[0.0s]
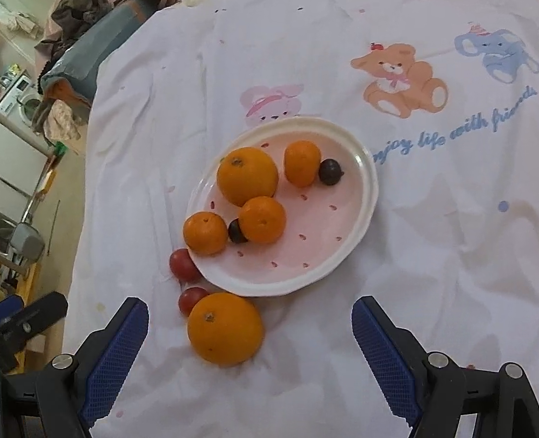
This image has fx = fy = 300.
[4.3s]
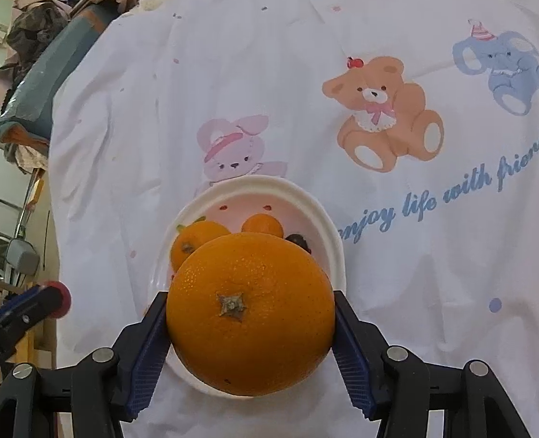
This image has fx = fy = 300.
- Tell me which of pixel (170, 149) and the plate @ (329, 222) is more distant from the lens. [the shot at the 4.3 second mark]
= pixel (170, 149)
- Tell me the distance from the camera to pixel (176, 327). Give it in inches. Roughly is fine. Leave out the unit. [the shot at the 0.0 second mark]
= 11
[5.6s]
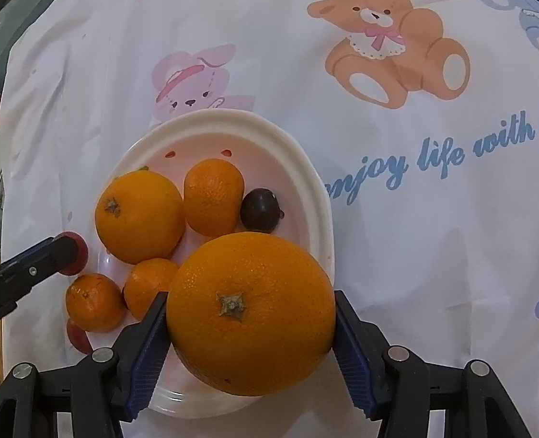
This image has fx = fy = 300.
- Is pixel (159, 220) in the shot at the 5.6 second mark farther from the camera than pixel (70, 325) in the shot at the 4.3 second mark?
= No.
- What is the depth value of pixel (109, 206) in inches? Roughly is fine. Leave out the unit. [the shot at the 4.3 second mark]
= 15
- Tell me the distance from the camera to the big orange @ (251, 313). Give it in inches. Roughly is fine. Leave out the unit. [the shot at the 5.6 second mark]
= 3
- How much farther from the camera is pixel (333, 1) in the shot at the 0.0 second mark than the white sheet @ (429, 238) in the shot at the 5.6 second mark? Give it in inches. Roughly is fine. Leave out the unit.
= 12
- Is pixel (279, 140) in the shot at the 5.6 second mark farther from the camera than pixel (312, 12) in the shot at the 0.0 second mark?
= No.
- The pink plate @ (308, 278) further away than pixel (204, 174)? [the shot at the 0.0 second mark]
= No.
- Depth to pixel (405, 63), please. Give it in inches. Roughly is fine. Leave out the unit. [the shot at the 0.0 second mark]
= 12
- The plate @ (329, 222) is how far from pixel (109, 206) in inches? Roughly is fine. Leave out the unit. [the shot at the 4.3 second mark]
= 12
